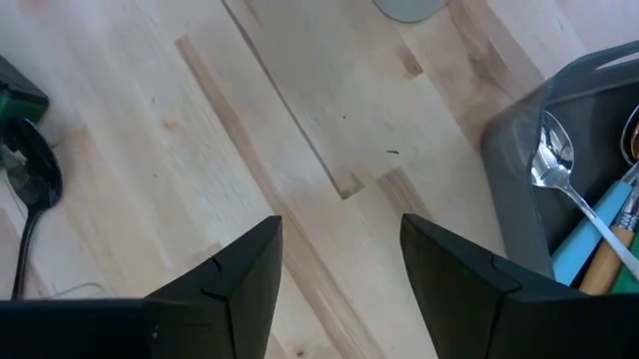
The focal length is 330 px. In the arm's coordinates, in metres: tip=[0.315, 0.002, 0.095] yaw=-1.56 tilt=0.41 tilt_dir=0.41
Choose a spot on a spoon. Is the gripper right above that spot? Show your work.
Spoon: at (34, 175)
Spot straight below the gripper: (360, 207)
Gap right in the image ≈ -0.221 m
Gap up in the image ≈ 0.022 m
Image right, in the arm's axes = (cos(yaw), sin(yaw)) = (cos(-1.56), sin(-1.56)) = (0.011, -1.000)
Image up, in the arm's axes = (-sin(yaw), cos(yaw)) = (1.000, 0.011)
Move = gap right × image right + gap up × image up = -0.221 × (0.011, -1.000) + 0.022 × (1.000, 0.011) = (0.020, 0.221) m
Goal = tip + move = (0.315, 0.002) + (0.020, 0.221) = (0.335, 0.223) m
Length of the move = √(0.020² + 0.221²) = 0.222 m
Lined up (within 0.02 m)? 0.222 ≥ 0.02, so no
